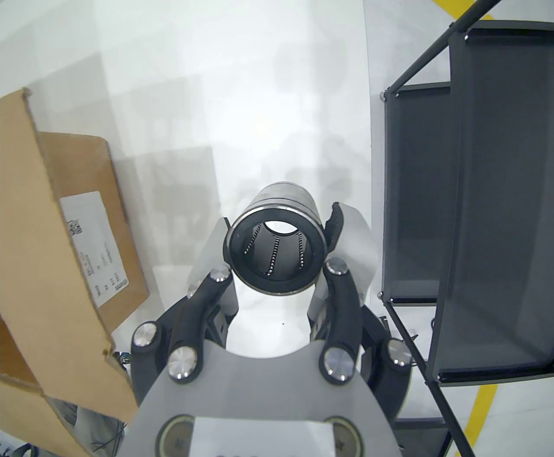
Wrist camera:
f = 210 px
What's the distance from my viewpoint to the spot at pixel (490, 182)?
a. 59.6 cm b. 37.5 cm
b.

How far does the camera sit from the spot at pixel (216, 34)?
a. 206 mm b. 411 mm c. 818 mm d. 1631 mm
a.

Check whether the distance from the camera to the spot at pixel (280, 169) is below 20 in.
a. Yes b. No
a.

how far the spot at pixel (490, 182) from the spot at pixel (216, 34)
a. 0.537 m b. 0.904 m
a.

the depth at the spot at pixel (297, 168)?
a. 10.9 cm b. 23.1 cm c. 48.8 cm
b.

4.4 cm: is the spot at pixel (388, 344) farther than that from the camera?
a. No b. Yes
b.

